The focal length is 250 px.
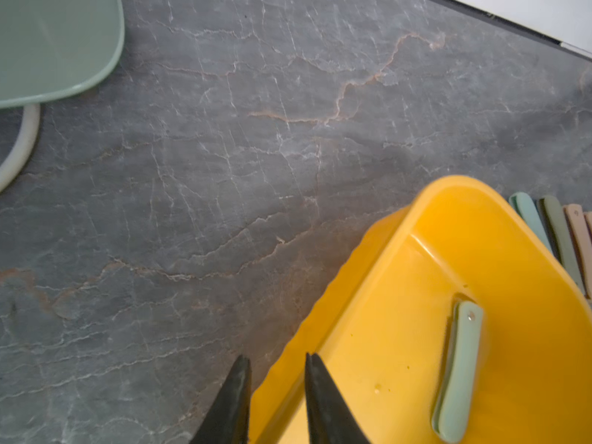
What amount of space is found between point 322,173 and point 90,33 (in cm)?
16.5

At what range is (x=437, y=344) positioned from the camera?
0.200 metres

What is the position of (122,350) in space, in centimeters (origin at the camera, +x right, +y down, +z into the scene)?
(-9.6, 6.7, 12.9)

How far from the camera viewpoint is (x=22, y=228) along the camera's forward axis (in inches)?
4.82

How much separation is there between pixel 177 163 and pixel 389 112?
0.630 ft

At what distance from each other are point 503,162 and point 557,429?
0.721ft

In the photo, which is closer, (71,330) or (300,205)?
(71,330)

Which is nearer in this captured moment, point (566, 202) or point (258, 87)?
point (258, 87)

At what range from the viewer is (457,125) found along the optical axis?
26.9 cm

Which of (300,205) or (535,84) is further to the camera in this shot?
(535,84)

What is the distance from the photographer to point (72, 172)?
13.6 cm

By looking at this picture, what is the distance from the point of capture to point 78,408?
4.60 inches

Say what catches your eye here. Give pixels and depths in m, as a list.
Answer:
- storage box [463,184]: 0.154 m

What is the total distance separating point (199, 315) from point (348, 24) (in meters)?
0.271

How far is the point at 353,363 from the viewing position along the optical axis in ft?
0.567

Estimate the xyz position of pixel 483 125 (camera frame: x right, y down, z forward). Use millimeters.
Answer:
(199, -97, 285)

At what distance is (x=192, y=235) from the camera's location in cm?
15.4

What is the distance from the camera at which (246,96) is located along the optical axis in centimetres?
18.8
